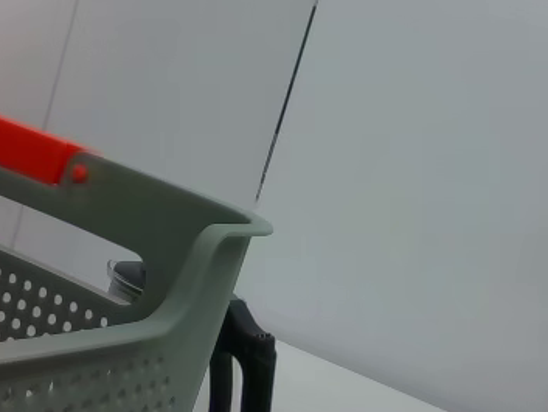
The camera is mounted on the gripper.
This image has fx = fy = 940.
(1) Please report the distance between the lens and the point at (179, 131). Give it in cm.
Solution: 81.7 cm
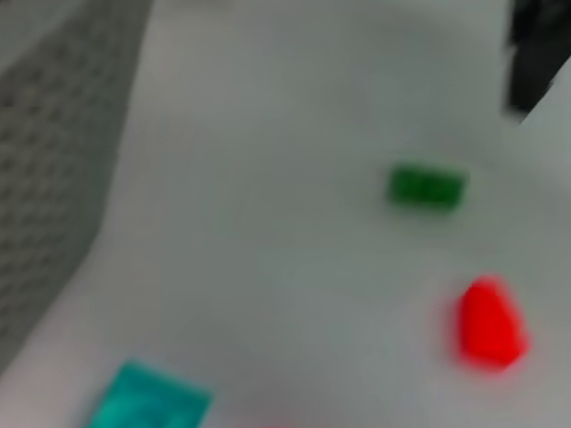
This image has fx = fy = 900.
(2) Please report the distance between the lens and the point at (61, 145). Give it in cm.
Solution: 24.0 cm
